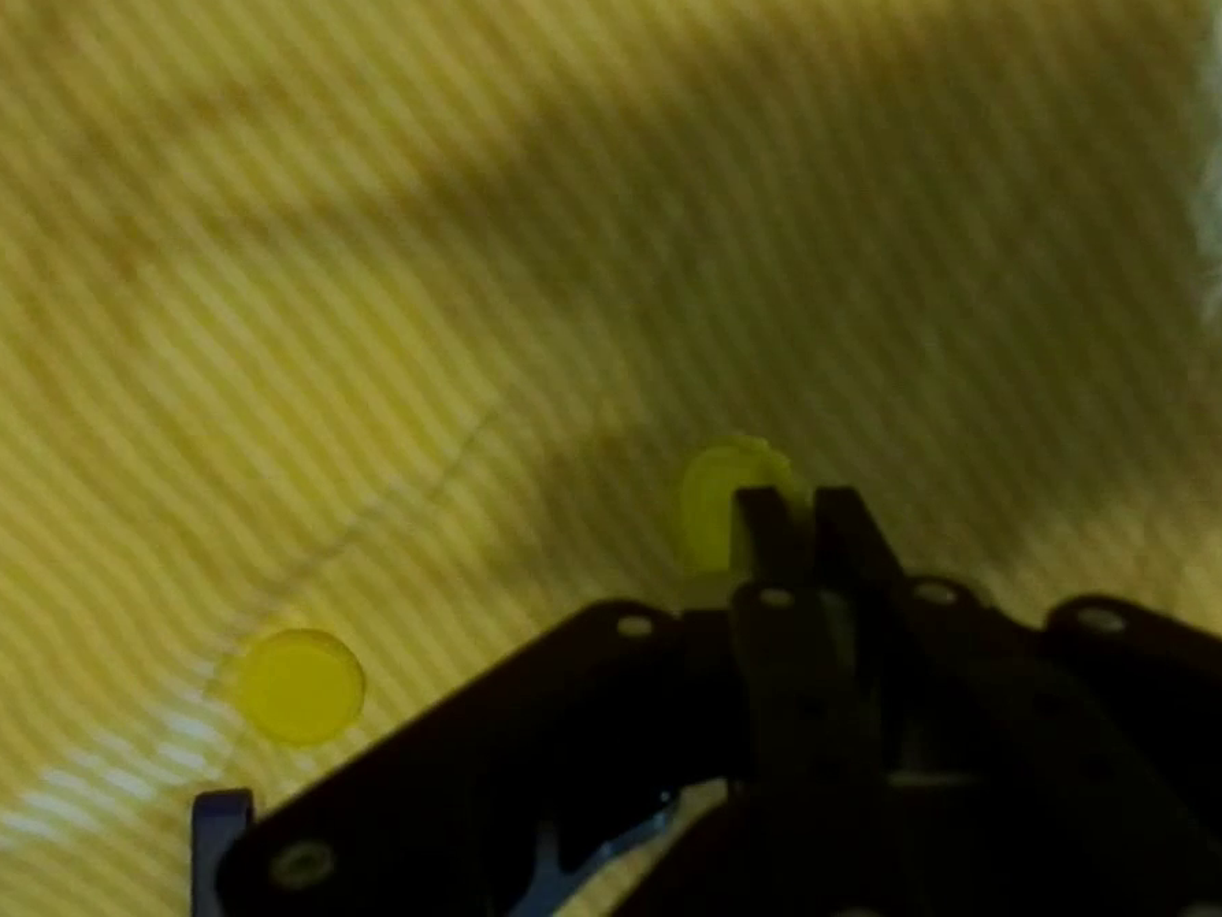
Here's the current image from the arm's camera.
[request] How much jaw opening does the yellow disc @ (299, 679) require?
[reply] Around 3.3 centimetres
